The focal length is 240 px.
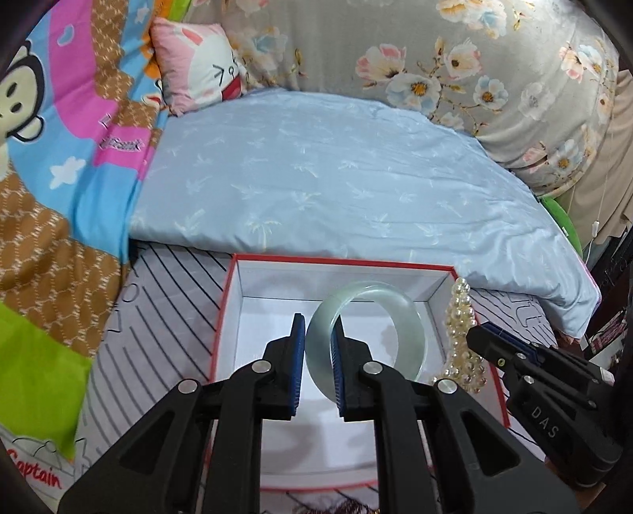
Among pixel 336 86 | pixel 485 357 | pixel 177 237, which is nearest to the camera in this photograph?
pixel 485 357

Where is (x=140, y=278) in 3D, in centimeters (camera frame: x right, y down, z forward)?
(-20.9, 2.6, 23.3)

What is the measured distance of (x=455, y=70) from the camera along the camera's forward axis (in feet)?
1.987

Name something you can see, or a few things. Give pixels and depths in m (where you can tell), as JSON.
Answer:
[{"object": "pearls", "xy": [461, 316], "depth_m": 0.161}, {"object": "light blue quilt", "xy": [336, 178], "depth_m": 0.378}, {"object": "pale green jade bangle", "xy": [412, 316]}, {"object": "red-edged box", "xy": [228, 289], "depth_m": 0.186}, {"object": "pink cartoon pillow", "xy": [198, 63], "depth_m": 0.472}, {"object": "floral quilt", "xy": [495, 67]}]

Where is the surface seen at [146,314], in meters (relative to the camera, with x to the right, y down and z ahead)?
(-0.181, 0.061, 0.207)

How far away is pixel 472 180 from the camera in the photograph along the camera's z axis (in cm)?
54.2

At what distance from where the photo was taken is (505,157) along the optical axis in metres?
0.791

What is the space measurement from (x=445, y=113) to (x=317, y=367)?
3.560 feet

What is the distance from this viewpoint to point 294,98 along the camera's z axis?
69.4 centimetres

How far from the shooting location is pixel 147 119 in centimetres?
34.3

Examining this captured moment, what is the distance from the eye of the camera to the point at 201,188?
12.00 inches

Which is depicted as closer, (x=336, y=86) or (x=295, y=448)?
(x=295, y=448)

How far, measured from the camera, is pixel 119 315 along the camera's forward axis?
19.7 cm

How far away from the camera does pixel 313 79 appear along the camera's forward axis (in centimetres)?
75.0

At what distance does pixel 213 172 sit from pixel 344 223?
0.708 feet

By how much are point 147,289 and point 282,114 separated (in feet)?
1.875

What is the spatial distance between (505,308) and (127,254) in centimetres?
54.9

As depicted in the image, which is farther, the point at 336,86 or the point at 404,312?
the point at 336,86
